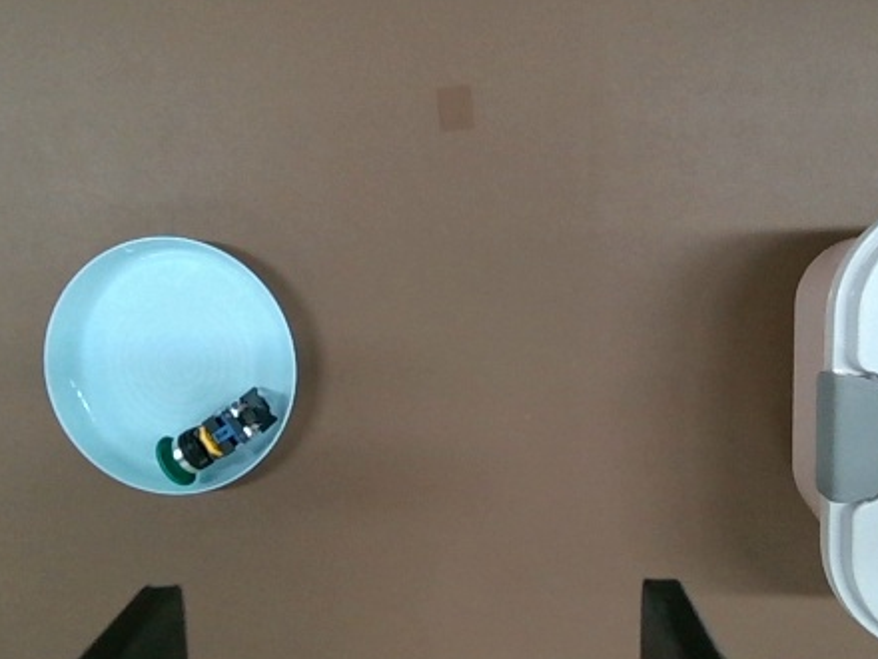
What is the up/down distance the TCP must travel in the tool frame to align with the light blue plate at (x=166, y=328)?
up by 1.1cm
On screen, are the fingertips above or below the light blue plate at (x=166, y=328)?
below
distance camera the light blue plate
about 55.8cm
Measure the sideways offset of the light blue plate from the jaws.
left by 20.8cm
